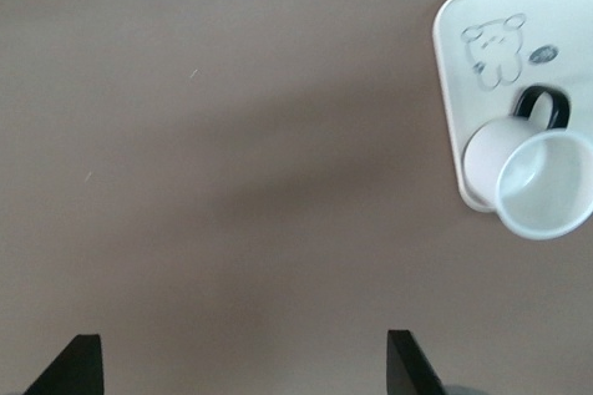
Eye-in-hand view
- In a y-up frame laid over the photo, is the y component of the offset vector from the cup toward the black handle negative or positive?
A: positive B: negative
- A
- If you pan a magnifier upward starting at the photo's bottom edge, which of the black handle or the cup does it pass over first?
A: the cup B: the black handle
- A
